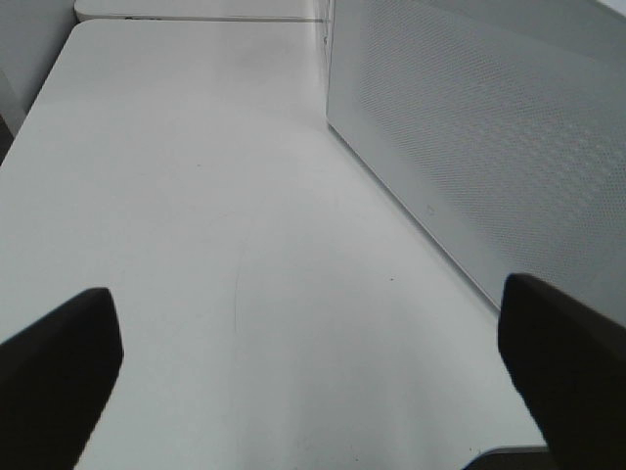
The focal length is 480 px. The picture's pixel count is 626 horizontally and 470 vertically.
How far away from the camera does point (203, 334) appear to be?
1.209ft

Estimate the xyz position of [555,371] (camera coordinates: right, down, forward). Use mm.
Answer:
(50, 32, 100)

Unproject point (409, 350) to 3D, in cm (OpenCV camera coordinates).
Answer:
(7.4, 10.3, 36.6)

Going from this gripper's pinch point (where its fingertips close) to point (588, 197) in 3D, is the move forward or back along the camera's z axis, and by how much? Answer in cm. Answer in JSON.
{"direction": "forward", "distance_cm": 15.7}

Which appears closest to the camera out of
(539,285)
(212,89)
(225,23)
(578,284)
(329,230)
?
(539,285)

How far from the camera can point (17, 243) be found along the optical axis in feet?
1.39

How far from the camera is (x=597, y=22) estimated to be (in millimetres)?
238

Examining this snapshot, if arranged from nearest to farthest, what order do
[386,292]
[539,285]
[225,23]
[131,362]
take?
1. [539,285]
2. [131,362]
3. [386,292]
4. [225,23]

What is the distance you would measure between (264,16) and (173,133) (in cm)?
29.4

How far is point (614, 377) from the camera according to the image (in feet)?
0.27

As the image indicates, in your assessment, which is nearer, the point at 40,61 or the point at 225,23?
the point at 40,61

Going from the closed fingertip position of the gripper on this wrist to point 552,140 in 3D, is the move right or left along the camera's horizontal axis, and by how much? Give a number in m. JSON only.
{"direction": "right", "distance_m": 0.142}

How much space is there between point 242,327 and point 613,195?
262 mm

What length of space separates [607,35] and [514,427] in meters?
0.25

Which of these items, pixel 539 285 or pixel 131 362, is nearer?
pixel 539 285

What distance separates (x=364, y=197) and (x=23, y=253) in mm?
308

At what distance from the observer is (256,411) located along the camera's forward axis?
1.083ft

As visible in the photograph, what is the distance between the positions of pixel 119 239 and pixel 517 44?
346 millimetres

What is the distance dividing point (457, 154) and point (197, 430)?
10.53 inches

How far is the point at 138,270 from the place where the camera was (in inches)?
16.03

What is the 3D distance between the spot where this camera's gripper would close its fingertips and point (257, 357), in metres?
0.25

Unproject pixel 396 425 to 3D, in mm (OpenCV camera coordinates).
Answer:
(58, 143, 328)

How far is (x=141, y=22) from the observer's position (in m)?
0.70

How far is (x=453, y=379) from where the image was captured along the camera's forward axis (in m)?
0.35

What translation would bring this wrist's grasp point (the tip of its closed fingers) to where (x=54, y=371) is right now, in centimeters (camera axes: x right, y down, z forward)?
(-4.9, -0.1, -2.7)

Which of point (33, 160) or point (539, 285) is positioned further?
point (33, 160)

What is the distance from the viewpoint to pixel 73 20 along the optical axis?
73.3cm
